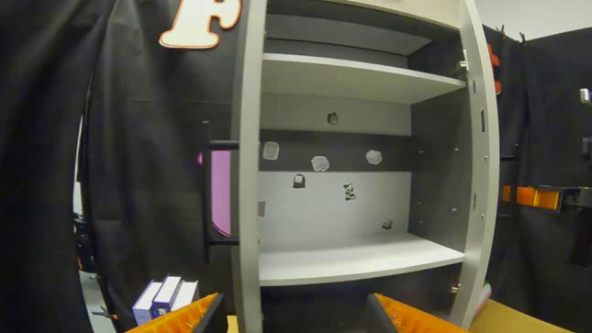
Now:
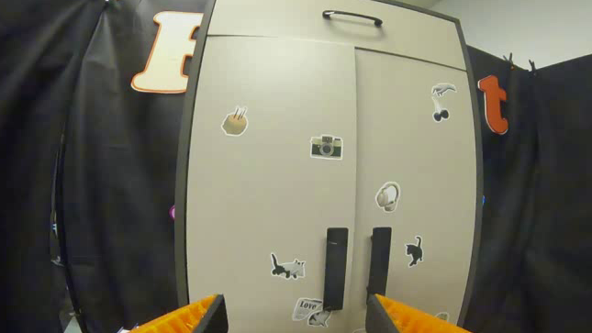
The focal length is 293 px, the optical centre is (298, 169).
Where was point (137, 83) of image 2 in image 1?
[165, 40]
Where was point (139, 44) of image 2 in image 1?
[164, 7]
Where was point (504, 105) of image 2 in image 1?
[497, 70]
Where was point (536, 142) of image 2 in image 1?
[527, 106]
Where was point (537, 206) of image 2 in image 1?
[530, 164]
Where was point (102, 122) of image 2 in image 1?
[128, 78]
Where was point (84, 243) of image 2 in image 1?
[109, 196]
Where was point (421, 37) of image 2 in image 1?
[432, 4]
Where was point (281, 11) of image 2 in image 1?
out of view
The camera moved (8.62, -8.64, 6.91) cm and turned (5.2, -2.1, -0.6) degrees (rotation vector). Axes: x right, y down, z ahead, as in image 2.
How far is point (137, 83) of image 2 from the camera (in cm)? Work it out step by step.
In image 1: (165, 40)
Lens distortion: too large to triangulate
Depth by eye ≈ 67.6 cm
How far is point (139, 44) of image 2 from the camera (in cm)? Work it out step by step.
In image 1: (164, 7)
Lens distortion: too large to triangulate
Depth by eye ≈ 68.9 cm
